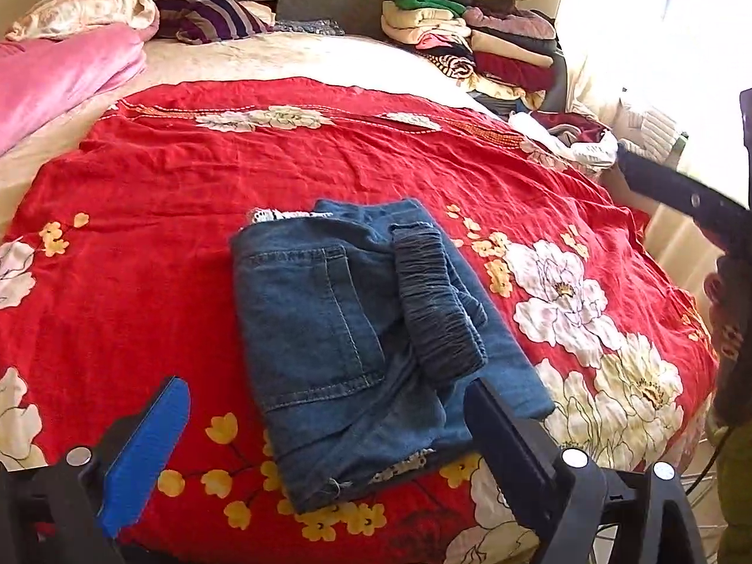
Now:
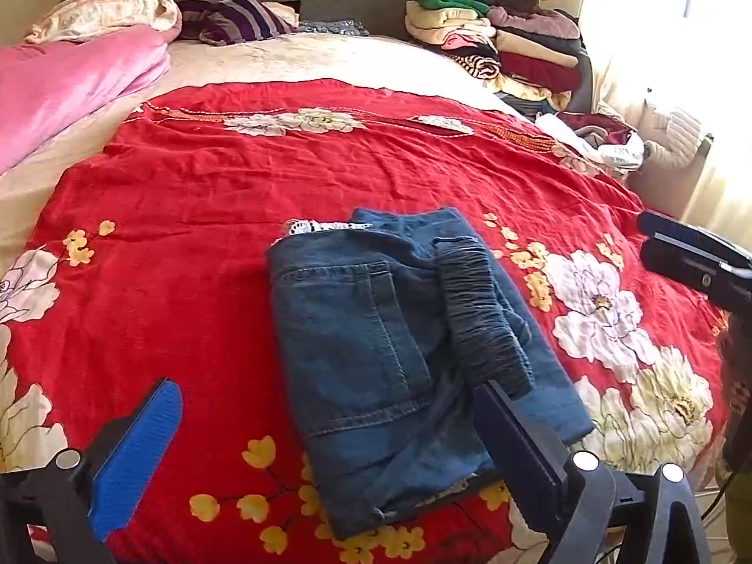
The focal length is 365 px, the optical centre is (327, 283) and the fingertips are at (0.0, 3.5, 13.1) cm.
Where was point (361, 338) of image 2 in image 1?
[317, 318]
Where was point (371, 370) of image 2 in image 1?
[326, 347]
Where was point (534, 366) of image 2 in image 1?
[490, 346]
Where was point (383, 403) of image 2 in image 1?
[338, 378]
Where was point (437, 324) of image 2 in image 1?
[391, 305]
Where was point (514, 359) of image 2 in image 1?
[465, 335]
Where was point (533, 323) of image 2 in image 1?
[491, 307]
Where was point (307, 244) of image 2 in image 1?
[269, 231]
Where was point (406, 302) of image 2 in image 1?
[362, 284]
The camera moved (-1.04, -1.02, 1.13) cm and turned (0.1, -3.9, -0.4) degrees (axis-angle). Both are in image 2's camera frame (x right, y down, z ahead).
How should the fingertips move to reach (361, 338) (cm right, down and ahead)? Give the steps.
Same point in image 1: (317, 318)
Lens distortion: small
With the camera's turn undone = (317, 318) rotated by (-0.1, 3.9, 0.4) degrees = (342, 319)
Parallax in x = 342 - 361 = -19 px
Pixels from centre = 342 - 327 = 15 px
Depth = (focal length * move right - pixels from centre * move ahead) / parallax = (365 * (-1.04) - 15 * 1.13) / (-19) = (-379.6 - 16.95) / (-19) = -396.55 / (-19) = 20.9 cm
Right of the camera = (x - centre x) * depth / focal length = (361 - 327) * 20.9 / 365 = 1.9 cm
Down from the camera = (y - centre y) * depth / focal length = (338 - 283) * 20.9 / 365 = 3.1 cm
From the fingertips = (right, down, depth) - fingertips = (1.9, 3.1, 20.9) - (0.0, 3.5, 13.1) = (1.9, -0.4, 7.8) cm
If I closed now, would that point be between the fingertips? no
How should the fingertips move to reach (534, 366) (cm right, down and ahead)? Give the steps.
Same point in image 1: (490, 346)
Lens distortion: too large to triangulate
Depth by eye ~ 23.0 cm
Right of the camera ~ 15.1 cm
Down from the camera ~ 6.0 cm
From the fingertips = (right, down, depth) - fingertips = (15.1, 6.0, 23.0) - (0.0, 3.5, 13.1) = (15.1, 2.5, 9.9) cm
If I closed now, would that point be between the fingertips? no
